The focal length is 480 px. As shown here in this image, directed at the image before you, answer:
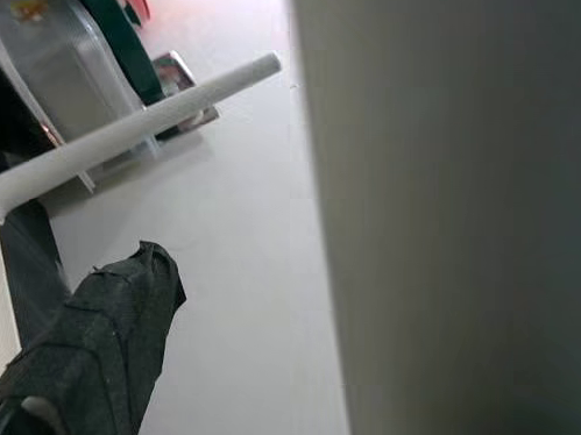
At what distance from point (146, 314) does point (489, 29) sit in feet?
0.31

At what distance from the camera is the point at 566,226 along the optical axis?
0.255 feet

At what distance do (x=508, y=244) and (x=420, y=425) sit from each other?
1.53 inches

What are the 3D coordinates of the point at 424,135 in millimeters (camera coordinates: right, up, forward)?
(33, 20, 117)

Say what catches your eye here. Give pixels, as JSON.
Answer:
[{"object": "leg", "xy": [132, 133]}]

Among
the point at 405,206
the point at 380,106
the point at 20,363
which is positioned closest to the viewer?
the point at 20,363

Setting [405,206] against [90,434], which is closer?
[90,434]

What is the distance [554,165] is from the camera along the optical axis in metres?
0.09

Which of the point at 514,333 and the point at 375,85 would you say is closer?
the point at 514,333

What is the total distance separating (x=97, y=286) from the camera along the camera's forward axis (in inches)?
3.03

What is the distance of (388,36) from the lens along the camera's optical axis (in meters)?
0.12

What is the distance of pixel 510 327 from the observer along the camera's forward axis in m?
0.08

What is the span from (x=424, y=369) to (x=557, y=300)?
0.092 ft

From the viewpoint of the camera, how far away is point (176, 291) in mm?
101

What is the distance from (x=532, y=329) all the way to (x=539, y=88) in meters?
0.05

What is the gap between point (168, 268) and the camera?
95 millimetres

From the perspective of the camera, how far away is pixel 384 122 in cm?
12.5

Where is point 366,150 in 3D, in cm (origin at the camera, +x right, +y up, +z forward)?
(2.1, 1.8, 13.0)
